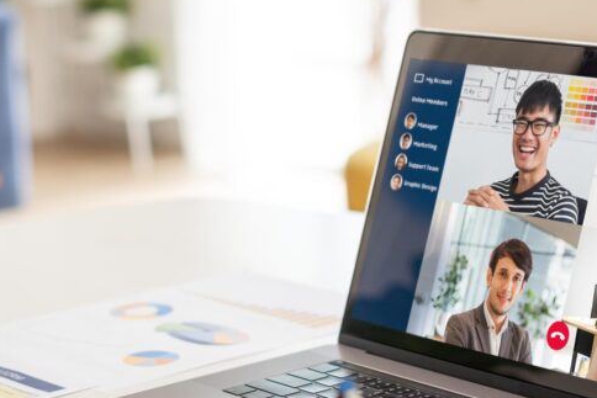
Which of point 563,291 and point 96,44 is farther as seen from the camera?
point 96,44

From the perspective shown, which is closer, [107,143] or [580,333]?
[580,333]

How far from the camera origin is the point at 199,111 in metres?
5.54

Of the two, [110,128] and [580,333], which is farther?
[110,128]

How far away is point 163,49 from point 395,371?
4755 mm

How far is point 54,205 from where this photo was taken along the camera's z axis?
5.15 metres

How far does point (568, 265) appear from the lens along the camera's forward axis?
43.9 inches

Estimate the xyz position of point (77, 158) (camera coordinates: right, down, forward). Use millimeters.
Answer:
(-847, -156, 5919)

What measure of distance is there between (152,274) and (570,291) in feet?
2.00

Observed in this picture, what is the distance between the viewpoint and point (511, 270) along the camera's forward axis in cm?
115

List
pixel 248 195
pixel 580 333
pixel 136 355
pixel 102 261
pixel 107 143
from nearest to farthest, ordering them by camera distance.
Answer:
1. pixel 580 333
2. pixel 136 355
3. pixel 102 261
4. pixel 248 195
5. pixel 107 143

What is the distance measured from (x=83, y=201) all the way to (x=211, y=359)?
156 inches

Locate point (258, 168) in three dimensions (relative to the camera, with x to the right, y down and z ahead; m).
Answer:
(-0.14, -0.11, 5.50)

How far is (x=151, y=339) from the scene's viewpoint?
4.49 ft

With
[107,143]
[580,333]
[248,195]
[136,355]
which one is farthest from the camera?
[107,143]

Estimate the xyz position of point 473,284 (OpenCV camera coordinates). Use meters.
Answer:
(0.13, 0.06, 1.18)

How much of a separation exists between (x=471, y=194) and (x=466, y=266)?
6 cm

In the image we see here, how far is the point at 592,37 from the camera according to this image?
3.68 metres

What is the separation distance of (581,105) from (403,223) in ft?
0.59

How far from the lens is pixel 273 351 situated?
1.32 meters

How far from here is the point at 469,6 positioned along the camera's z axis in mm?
3911

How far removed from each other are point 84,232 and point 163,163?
3956mm

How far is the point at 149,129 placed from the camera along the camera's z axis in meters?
5.97
